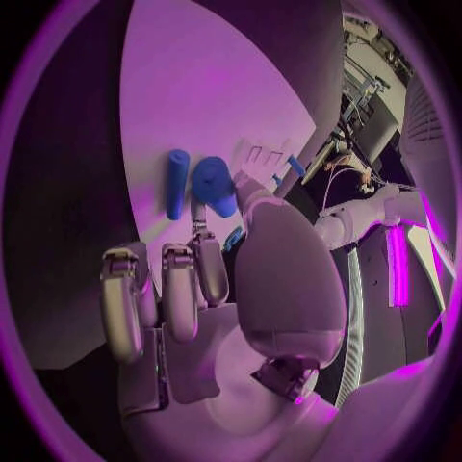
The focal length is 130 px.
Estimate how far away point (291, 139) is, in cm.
19.6
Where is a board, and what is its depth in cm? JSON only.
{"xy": [212, 86], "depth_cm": 6.3}
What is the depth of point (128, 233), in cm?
9.8
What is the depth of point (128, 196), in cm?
7.6
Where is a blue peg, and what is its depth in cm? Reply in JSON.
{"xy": [177, 182], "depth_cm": 8.2}
